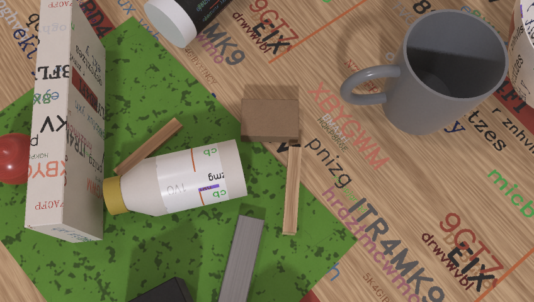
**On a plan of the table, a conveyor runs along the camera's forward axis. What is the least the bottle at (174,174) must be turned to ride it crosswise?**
~14 degrees

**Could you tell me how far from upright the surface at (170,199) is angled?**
~41 degrees

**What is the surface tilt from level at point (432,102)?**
~89 degrees

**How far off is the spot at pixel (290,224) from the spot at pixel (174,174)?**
~3.9 in

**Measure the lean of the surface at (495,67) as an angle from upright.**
~1 degree

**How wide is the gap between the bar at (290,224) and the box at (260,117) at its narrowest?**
~0.4 in

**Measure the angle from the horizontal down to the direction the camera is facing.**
~71 degrees

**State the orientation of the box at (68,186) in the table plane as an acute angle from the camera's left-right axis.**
~84 degrees

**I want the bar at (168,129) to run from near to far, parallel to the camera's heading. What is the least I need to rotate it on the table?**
~41 degrees

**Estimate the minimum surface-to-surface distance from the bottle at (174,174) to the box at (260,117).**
~0.4 in

